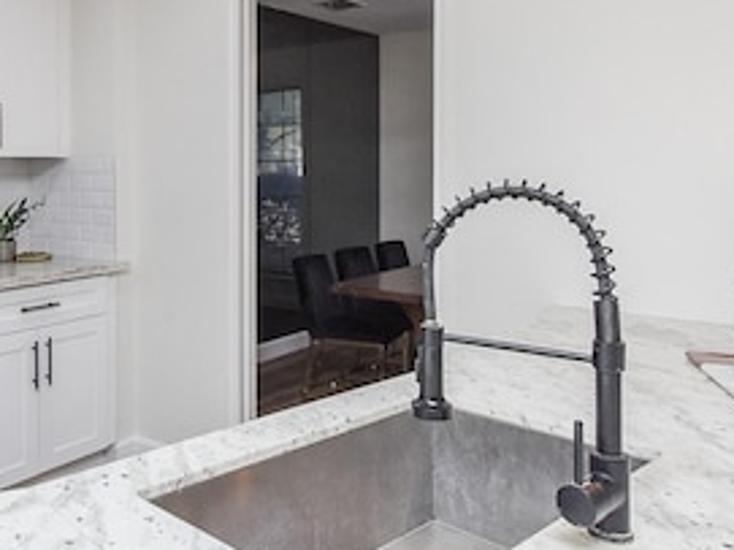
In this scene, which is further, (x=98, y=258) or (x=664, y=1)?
(x=98, y=258)

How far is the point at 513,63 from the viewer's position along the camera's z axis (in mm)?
2574

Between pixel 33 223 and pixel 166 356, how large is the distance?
92 centimetres

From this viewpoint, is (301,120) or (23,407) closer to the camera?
(23,407)

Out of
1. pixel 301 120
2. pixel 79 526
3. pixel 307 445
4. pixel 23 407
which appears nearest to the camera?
pixel 79 526

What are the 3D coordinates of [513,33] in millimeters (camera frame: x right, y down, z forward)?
(440, -756, 2562)

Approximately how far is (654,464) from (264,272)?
14.6 feet

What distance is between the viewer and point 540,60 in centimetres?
254

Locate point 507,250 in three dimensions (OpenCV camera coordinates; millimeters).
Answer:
(422, -87, 2655)

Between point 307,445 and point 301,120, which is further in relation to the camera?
point 301,120

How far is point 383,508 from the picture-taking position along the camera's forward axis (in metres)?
1.47

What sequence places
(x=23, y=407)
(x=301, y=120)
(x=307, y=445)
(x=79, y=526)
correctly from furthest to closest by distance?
(x=301, y=120)
(x=23, y=407)
(x=307, y=445)
(x=79, y=526)

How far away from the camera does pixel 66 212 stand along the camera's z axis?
348 centimetres

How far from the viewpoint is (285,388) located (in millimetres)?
4810

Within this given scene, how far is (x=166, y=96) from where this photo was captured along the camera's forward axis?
3268 mm

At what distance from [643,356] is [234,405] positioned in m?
1.78

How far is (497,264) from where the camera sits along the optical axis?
268cm

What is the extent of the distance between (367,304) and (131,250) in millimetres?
1401

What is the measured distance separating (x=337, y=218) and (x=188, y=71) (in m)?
2.77

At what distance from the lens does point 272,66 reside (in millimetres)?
5381

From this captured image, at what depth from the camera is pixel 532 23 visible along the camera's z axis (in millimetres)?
2533

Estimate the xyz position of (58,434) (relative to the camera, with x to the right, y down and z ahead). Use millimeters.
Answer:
(-1239, 638, 3143)

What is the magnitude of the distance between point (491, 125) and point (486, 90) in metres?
0.11
